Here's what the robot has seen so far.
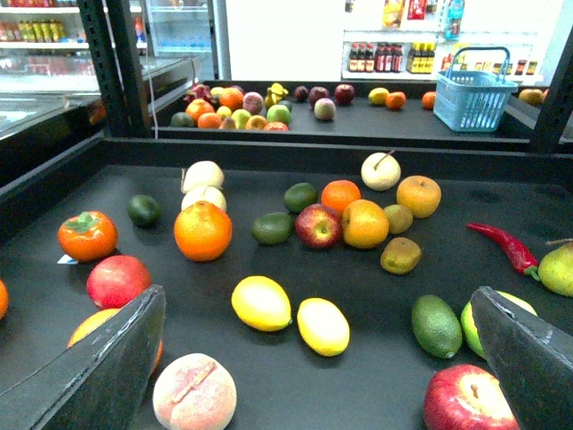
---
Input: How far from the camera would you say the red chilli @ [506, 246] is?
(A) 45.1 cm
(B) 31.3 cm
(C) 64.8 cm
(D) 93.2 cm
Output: C
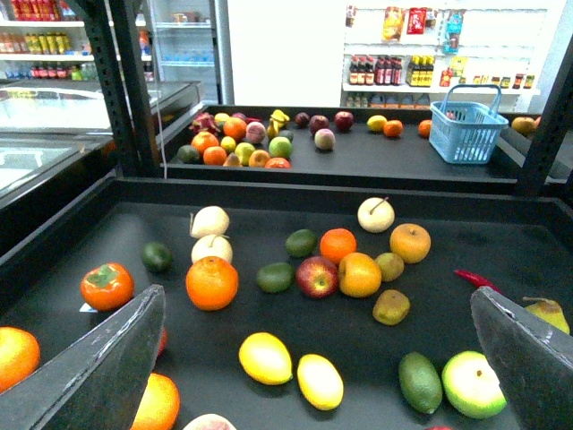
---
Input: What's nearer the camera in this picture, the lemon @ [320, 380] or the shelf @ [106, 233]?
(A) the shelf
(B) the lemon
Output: B
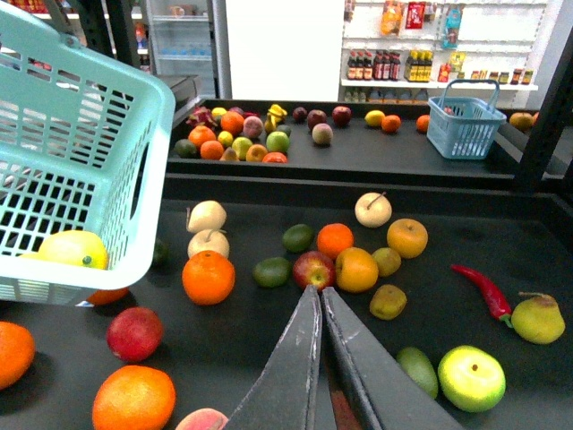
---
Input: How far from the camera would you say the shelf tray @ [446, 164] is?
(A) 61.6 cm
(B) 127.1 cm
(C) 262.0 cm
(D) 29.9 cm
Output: B
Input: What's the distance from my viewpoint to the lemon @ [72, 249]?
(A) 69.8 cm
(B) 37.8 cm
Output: B
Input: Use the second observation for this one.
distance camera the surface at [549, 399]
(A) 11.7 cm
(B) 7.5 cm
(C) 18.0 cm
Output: B
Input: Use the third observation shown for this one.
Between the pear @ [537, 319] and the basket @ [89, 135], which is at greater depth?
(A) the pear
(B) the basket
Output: A
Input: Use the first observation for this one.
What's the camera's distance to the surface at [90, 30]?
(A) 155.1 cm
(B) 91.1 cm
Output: B
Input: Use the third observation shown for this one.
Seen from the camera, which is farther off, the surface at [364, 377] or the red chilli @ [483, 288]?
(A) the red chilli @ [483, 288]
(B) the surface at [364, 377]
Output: A
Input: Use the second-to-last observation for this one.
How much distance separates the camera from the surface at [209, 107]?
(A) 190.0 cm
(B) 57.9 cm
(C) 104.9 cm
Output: A
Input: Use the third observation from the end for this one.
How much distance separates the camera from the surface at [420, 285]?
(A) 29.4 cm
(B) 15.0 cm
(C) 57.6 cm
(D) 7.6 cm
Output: C
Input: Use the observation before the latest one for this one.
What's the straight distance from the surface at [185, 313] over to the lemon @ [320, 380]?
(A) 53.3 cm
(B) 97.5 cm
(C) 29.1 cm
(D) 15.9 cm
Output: C
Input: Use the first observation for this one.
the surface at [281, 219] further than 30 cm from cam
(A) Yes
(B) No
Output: A
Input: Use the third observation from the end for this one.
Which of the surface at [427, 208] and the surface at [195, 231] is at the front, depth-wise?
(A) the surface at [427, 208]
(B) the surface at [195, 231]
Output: B
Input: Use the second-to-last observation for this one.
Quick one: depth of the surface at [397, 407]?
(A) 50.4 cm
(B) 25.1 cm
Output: A
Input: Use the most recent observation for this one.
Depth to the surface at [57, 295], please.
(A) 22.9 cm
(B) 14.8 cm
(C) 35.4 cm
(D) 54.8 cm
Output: C
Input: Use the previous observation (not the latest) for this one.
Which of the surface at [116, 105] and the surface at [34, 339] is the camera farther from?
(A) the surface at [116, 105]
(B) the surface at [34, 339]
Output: A
